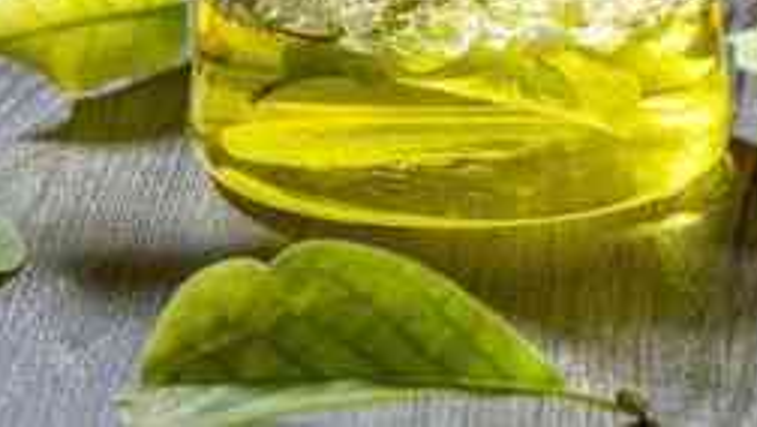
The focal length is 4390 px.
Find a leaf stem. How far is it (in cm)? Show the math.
Location: (614, 404)
Endpoints: (554, 392), (653, 413)
Size in pixels = sqrt((653 - 554)^2 + (413 - 392)^2) = 101 px
True size: about 1.8 cm
Distance from the camera = focal length * true size / size in pixels = 4390 * 1.8 / 101 = 78.2 cm
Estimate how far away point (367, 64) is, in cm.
85.6
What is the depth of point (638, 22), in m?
0.870
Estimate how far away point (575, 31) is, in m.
0.862
